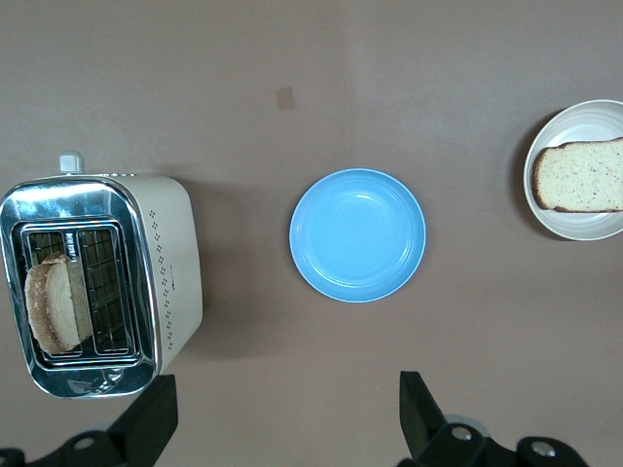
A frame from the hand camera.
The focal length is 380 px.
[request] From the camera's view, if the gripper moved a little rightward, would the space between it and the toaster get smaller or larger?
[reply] larger
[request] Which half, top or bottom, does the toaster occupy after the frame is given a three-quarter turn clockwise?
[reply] bottom
